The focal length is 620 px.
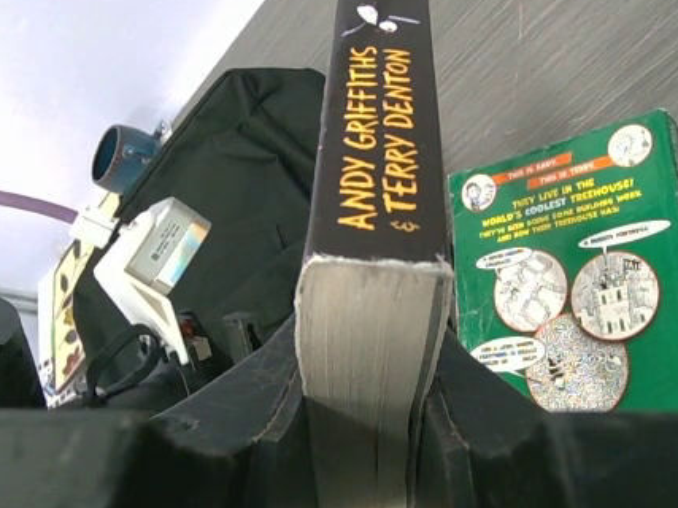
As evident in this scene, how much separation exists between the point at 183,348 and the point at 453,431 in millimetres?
226

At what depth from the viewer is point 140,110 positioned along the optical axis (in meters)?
0.825

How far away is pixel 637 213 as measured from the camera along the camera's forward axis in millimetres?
298

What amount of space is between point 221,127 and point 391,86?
46.4 centimetres

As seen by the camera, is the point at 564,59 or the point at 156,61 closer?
the point at 564,59

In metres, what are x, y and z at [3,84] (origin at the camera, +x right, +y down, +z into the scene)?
(-0.397, -0.201, 0.756)

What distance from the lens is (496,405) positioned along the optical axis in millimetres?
84

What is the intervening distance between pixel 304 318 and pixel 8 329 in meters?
0.190

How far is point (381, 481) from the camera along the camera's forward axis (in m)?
0.103

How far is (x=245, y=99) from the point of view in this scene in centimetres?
52.1

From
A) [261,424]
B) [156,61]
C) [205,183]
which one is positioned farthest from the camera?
[156,61]

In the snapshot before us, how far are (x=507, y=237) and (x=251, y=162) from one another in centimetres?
25.5

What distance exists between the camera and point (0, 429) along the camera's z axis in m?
0.035

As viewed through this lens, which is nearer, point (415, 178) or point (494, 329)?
point (415, 178)

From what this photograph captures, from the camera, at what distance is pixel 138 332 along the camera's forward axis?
30.0 centimetres

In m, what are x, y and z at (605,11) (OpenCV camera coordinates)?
(0.163, -0.148, 0.364)

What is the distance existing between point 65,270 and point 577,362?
804 millimetres

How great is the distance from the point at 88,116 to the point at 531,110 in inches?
24.58

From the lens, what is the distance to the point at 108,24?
721 mm

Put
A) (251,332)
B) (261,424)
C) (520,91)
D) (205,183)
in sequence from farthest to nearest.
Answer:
(205,183) > (520,91) > (251,332) > (261,424)

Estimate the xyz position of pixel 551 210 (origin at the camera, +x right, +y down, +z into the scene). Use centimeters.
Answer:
(11.6, -2.4, 33.3)

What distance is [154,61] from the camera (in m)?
0.772

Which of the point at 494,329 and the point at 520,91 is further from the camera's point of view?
the point at 520,91
